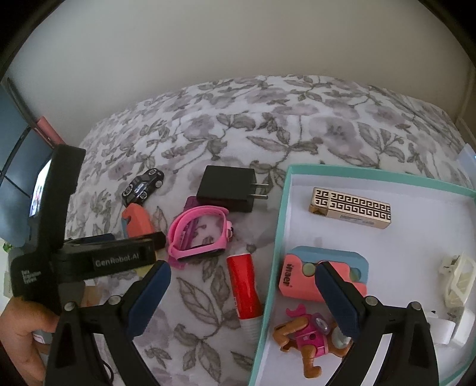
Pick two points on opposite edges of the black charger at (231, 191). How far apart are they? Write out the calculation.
Real span ≈ 4.4 cm
Edge pixels: (230, 211), (234, 167)
Span in pixels = √((234 − 230)² + (211 − 167)²) = 44 px
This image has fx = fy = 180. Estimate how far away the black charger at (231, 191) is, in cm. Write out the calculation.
Distance from the camera = focal length × real span / span in pixels = 180 × 4.4 / 44 = 18.0 cm
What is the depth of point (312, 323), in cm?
10.1
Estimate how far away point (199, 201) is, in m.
0.18
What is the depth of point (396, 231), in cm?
13.0
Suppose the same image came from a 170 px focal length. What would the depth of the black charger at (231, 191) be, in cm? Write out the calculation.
Distance from the camera = focal length × real span / span in pixels = 170 × 4.4 / 44 = 17.0 cm
